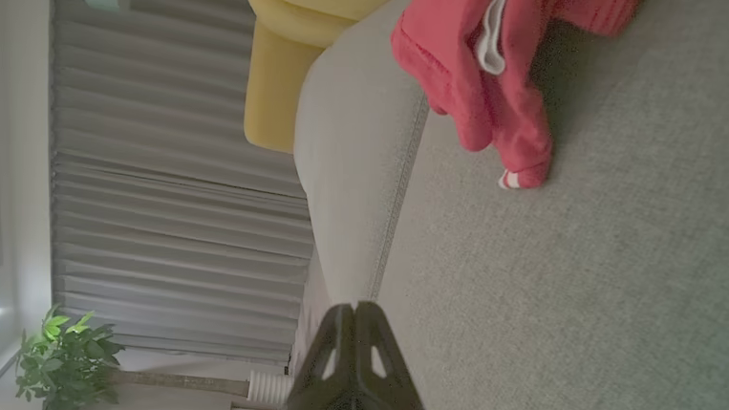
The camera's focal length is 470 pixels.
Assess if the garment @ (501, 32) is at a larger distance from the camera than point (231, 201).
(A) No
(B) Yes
(A)
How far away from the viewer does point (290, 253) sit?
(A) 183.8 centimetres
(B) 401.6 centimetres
(B)
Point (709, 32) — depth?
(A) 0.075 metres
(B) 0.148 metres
(B)
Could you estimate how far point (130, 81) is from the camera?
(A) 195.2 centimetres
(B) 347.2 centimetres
(B)
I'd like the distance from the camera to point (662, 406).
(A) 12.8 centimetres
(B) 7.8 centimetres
(A)
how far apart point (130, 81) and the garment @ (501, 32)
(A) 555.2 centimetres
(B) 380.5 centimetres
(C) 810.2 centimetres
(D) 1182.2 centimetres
(B)
